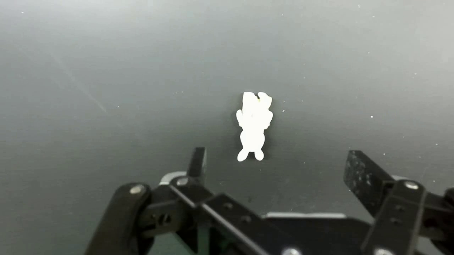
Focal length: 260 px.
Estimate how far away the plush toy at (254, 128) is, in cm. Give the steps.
Real span ≈ 9.8 cm
Endpoints: (253, 93), (256, 159)
Span in pixels = √((256 − 253)² + (159 − 93)²) = 66 px
Distance = focal length × real span / span in pixels = 260 × 9.8 / 66 = 38.6 cm
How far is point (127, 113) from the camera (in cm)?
37.9
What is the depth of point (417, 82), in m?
0.35
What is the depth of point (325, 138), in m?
0.37
